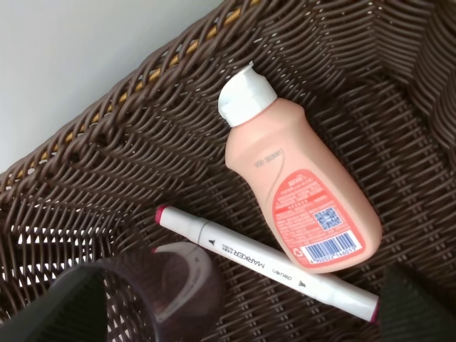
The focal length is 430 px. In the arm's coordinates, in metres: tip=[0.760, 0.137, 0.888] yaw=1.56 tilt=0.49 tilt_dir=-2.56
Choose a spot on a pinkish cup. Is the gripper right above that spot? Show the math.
Pinkish cup: pixel (172, 286)
Where the gripper would land: (296, 230)
Gap right in the picture ≈ -0.066 m
Gap up in the picture ≈ -0.030 m
Picture right, in the arm's axes = (cos(yaw), sin(yaw)) = (cos(1.56), sin(1.56)) = (0.011, 1.000)
Picture up, in the arm's axes = (-sin(yaw), cos(yaw)) = (-1.000, 0.011)
Move = gap right × picture right + gap up × picture up = -0.066 × (0.011, 1.000) + (-0.030) × (-1.000, 0.011) = (0.029, -0.066) m
New position = tip + move = (0.760, 0.137) + (0.029, -0.066) = (0.789, 0.071) m
Length of the move = √(0.029² + (-0.066)²) = 0.072 m
Lined up (within 0.02 m)? 0.072 ≥ 0.02, so no
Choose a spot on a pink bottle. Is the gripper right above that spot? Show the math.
Pink bottle: pixel (300, 192)
Where the gripper would land: (296, 230)
Gap right in the picture ≈ 0.003 m
Gap up in the picture ≈ 0.021 m
Picture right, in the arm's axes = (cos(yaw), sin(yaw)) = (cos(1.56), sin(1.56)) = (0.011, 1.000)
Picture up, in the arm's axes = (-sin(yaw), cos(yaw)) = (-1.000, 0.011)
Move = gap right × picture right + gap up × picture up = 0.003 × (0.011, 1.000) + 0.021 × (-1.000, 0.011) = (-0.021, 0.003) m
New position = tip + move = (0.760, 0.137) + (-0.021, 0.003) = (0.739, 0.140) m
Length of the move = √((-0.021)² + 0.003²) = 0.021 m
Lined up (within 0.02 m)? 0.021 ≥ 0.02, so no
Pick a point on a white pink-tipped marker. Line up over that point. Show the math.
White pink-tipped marker: pixel (263, 263)
Where the gripper would land: (296, 230)
Gap right in the picture ≈ -0.025 m
Gap up in the picture ≈ -0.025 m
Picture right, in the arm's axes = (cos(yaw), sin(yaw)) = (cos(1.56), sin(1.56)) = (0.011, 1.000)
Picture up, in the arm's axes = (-sin(yaw), cos(yaw)) = (-1.000, 0.011)
Move = gap right × picture right + gap up × picture up = -0.025 × (0.011, 1.000) + (-0.025) × (-1.000, 0.011) = (0.025, -0.025) m
New position = tip + move = (0.760, 0.137) + (0.025, -0.025) = (0.785, 0.112) m
Length of the move = √(0.025² + (-0.025)²) = 0.035 m
Lined up before moving (within 0.02 m)? 0.035 ≥ 0.02, so no
